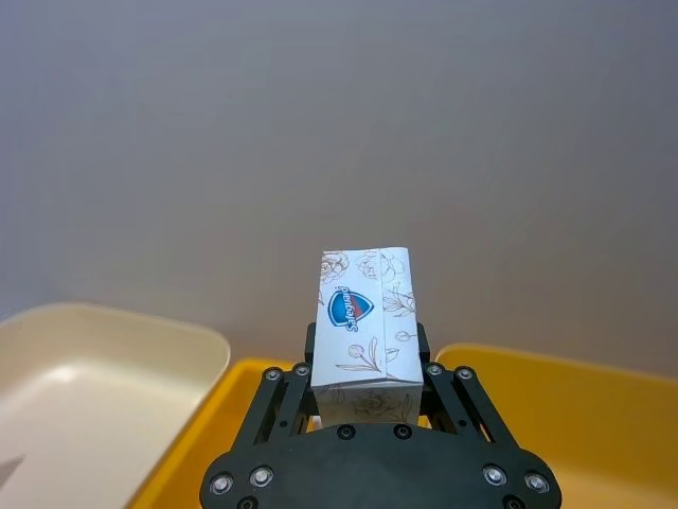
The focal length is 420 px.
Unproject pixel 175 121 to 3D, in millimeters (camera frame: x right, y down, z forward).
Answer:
(-138, -111, 345)

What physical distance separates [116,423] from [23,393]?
11.4 centimetres

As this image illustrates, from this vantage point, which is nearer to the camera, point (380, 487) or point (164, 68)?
point (380, 487)

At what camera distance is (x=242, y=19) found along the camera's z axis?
11.79 inches

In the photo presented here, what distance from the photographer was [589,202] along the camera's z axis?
0.955 ft

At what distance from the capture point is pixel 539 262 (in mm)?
318

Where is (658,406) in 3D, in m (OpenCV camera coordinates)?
(0.257, 0.123, 0.334)

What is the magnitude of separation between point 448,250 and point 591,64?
0.155m

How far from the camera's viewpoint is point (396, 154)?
31.1 cm

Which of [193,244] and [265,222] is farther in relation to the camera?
[193,244]

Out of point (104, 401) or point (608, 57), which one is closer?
point (608, 57)

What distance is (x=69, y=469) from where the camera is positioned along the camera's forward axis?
36.0 cm

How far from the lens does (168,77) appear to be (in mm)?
331

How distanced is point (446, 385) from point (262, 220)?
0.253 m

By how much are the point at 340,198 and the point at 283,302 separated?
0.391 feet

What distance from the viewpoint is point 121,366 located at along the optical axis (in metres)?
0.463

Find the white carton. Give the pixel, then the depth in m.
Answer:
[362, 318], 0.149 m

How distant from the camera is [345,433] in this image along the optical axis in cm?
12.3
